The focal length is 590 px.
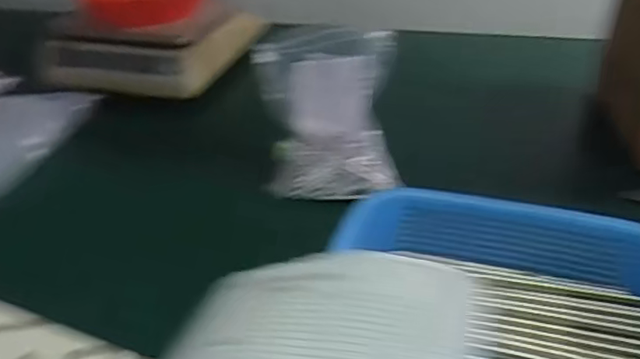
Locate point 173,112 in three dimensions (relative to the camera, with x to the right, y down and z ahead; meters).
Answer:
(-0.262, -0.120, 1.046)

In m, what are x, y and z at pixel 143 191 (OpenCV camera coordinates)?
(-0.317, 0.022, 1.052)

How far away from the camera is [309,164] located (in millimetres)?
676

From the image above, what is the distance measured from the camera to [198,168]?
3.621 ft

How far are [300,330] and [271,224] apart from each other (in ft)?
2.870

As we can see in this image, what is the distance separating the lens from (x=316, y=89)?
28.32 inches

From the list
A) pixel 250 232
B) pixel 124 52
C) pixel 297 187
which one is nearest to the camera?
pixel 297 187

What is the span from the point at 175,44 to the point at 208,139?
27.7 cm

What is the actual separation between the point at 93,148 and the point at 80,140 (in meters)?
0.027

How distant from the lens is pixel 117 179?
101.7 cm

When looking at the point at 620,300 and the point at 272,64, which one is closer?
the point at 620,300

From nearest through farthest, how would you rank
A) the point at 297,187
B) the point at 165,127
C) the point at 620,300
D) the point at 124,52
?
the point at 620,300 → the point at 297,187 → the point at 124,52 → the point at 165,127

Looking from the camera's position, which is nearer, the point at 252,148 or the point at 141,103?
the point at 141,103

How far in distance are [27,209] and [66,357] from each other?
47.5 centimetres

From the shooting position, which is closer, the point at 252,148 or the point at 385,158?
the point at 385,158

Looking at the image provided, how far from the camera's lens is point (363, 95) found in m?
0.705

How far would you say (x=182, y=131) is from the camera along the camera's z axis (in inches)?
42.08

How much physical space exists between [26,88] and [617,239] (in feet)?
2.792

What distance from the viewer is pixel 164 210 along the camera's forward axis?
1091 millimetres

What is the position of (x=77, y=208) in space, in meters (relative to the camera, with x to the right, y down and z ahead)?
(-0.406, 0.049, 0.980)

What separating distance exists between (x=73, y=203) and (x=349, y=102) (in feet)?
1.748

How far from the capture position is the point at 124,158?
1018 millimetres

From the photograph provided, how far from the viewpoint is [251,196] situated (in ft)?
3.786
